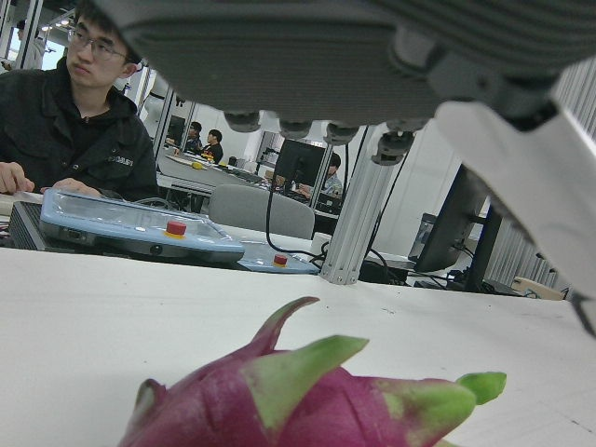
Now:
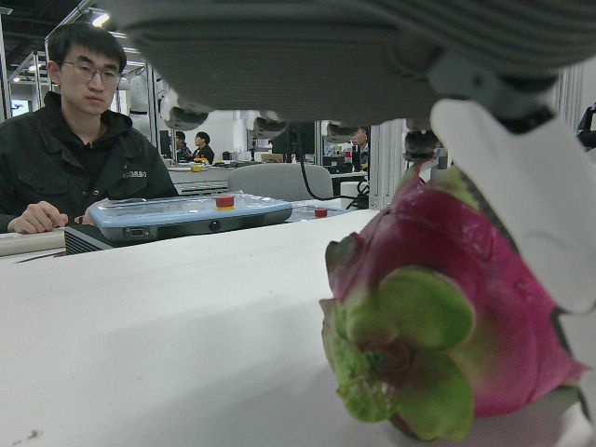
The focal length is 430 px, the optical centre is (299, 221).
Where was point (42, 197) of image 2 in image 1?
[19, 157]
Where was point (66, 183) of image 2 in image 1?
[50, 149]
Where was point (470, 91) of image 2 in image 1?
on the gripper
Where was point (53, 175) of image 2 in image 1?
[40, 137]
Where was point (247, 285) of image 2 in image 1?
[128, 344]
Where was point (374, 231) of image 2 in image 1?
[158, 407]
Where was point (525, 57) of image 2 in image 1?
on the gripper
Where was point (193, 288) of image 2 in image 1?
[70, 331]
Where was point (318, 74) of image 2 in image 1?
on the gripper
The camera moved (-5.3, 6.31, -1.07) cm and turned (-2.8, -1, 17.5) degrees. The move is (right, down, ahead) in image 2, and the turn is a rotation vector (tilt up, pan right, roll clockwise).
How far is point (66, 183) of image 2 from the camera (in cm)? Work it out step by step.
Match in image 1: (50, 149)
Lens distortion: small
With the camera's turn undone = (50, 149) rotated by (2.8, 1, -17.5) degrees = (45, 205)
Shift in y = 205 - 183 = 22 px
Pixels from centre = 205 - 221 = -16 px
Depth = (focal length × move down - pixels from centre × move ahead) / shift = (430 × 6.31 - (-16) × (-1.07)) / 22 = (2713.3 - 17.12) / 22 = 2696.18 / 22 = 122.6 cm
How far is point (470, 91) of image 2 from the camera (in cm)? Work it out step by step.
Match in image 1: it moves with the camera, so can't triangulate
Depth ≈ 7.6 cm
